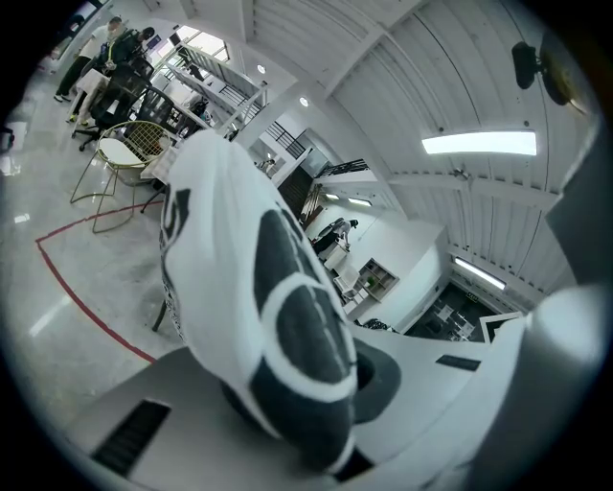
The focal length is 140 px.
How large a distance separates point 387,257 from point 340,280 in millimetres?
1241

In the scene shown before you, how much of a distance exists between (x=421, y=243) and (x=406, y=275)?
2.619 feet

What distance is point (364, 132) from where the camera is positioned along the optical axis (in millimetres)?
2179

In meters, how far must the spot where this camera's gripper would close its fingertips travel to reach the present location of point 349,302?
2.92

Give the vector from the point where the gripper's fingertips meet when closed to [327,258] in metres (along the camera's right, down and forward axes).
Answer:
(0.660, 0.423, 4.302)

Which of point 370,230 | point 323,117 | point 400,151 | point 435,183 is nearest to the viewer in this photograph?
point 435,183

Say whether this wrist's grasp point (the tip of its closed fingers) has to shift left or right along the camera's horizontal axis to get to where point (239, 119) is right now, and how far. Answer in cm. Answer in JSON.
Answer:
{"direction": "left", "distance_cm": 96.8}

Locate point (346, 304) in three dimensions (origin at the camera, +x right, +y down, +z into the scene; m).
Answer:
(0.816, 1.231, 2.707)

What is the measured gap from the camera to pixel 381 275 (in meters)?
2.84

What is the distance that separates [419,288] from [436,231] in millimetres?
1352

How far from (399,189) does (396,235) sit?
109.9cm

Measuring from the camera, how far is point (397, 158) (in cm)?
216.4

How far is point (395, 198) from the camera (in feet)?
9.32

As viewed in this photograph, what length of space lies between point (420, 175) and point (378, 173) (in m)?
0.80

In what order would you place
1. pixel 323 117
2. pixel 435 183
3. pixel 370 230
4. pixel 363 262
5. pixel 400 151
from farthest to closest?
pixel 323 117 > pixel 370 230 > pixel 363 262 > pixel 400 151 > pixel 435 183

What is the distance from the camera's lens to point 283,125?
253.21 inches

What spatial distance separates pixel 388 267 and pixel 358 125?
114.67 inches

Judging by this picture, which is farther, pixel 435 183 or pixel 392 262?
pixel 392 262

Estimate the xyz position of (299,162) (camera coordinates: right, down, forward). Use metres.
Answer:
(-0.197, -2.588, 4.289)

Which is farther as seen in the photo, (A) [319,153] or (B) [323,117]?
(A) [319,153]

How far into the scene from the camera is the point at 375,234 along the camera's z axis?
3697 millimetres

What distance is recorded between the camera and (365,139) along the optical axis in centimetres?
222.8

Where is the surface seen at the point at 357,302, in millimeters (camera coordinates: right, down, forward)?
(983, 1121, 2520)

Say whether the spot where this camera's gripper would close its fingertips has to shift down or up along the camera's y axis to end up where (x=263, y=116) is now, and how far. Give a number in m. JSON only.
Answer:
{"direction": "up", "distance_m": 2.005}

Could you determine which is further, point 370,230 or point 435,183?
point 370,230

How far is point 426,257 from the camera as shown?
8.083 ft

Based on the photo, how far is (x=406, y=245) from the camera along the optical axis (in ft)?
9.27
